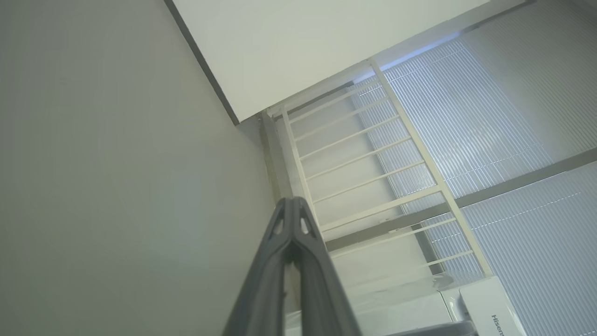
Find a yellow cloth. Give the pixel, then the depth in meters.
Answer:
No yellow cloth in this image.
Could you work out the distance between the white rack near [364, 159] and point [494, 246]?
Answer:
0.74 m.
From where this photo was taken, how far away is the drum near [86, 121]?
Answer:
Not in this picture.
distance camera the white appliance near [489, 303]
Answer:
0.43 m.
